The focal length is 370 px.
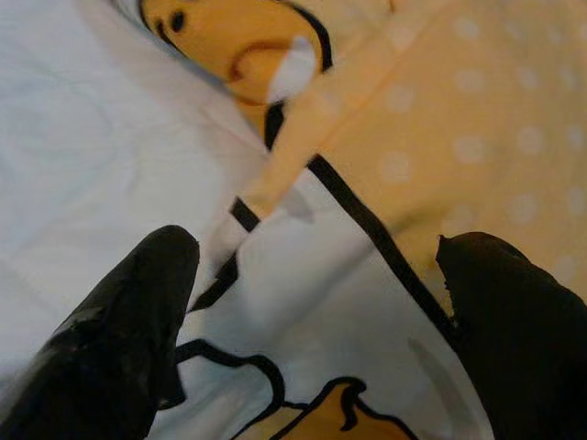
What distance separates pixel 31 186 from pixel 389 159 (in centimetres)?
14.9

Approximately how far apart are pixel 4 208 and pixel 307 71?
13.6cm

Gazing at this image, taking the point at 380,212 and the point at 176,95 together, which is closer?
the point at 380,212

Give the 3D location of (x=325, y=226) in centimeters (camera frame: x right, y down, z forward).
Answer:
(1.1, 0.4, 13.4)

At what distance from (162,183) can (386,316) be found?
109mm

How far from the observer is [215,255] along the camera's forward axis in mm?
140

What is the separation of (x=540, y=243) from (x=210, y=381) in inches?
5.10

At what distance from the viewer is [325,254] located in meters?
0.13

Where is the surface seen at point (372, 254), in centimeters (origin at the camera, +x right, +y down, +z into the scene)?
(2.9, 1.4, 13.4)

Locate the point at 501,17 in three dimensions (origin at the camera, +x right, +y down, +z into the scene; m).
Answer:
(0.090, -0.086, 0.160)

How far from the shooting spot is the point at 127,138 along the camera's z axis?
171mm

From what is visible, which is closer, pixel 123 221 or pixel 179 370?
pixel 179 370

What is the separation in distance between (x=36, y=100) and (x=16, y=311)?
3.82 inches

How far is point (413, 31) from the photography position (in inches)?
5.96

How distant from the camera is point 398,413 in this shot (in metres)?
0.14

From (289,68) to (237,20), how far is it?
0.03m

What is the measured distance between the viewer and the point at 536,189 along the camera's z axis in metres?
0.14

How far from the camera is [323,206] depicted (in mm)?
136

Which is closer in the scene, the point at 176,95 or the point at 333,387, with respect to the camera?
the point at 333,387

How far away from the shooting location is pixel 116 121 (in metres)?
0.17

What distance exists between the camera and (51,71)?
0.18 metres
